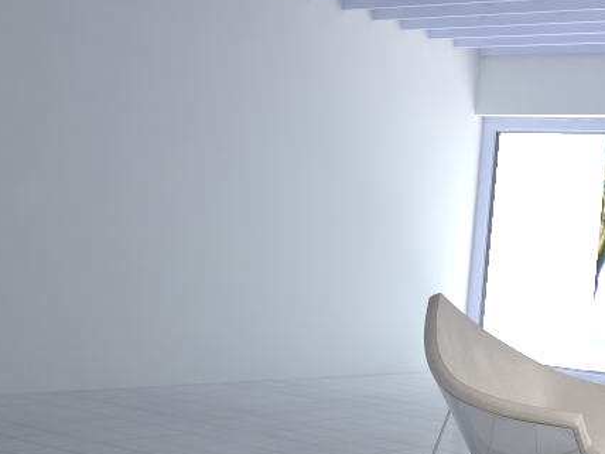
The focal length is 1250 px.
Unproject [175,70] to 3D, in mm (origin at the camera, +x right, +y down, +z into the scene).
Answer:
(-719, -892, 7258)

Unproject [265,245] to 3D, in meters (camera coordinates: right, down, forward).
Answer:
(-0.23, 0.12, 7.94)

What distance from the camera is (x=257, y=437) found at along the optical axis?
562 centimetres

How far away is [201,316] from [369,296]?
5.59 feet

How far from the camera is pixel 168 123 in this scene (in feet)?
23.7

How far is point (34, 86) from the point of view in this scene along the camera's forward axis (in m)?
6.49

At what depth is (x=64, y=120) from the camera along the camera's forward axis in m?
6.65

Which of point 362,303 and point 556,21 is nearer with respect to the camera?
point 556,21

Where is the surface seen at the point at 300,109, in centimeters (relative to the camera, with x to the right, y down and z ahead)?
(-1, -75, 814)

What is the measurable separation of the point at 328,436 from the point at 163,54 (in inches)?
99.9

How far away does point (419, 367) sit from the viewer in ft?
30.8

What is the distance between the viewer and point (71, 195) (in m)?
6.71

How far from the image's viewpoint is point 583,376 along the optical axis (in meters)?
9.20

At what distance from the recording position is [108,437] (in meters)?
5.32

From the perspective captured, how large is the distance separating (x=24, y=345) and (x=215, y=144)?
1760mm

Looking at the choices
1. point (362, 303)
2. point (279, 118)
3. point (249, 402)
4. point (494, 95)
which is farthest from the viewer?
point (494, 95)

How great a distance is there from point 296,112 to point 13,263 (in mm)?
2381

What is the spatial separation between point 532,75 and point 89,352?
14.2ft

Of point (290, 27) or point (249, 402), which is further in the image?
point (290, 27)

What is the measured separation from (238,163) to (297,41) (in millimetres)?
948

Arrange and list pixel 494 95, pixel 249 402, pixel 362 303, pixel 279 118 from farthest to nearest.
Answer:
pixel 494 95 > pixel 362 303 > pixel 279 118 > pixel 249 402

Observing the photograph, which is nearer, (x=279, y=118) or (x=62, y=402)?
(x=62, y=402)

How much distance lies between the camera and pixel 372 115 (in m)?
8.75
